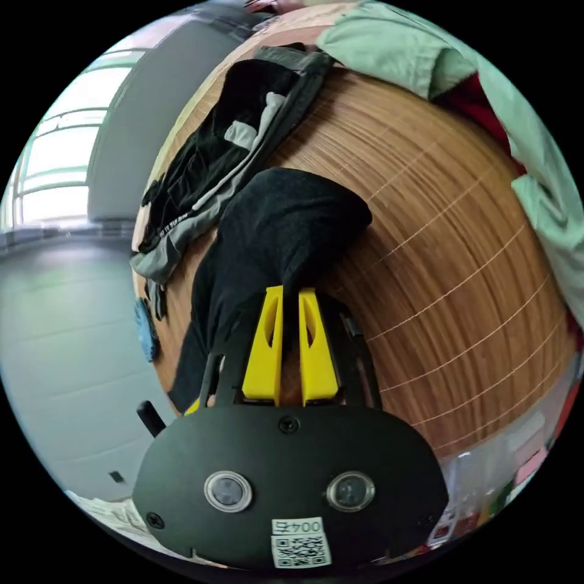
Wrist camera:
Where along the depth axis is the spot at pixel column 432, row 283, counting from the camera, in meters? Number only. 0.134
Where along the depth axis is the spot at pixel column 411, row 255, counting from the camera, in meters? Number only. 0.143
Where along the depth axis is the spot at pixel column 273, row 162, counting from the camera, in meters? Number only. 0.217
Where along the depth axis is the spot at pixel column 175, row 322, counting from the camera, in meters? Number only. 0.482
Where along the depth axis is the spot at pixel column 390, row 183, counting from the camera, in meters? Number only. 0.141
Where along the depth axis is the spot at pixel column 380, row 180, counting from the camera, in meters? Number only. 0.147
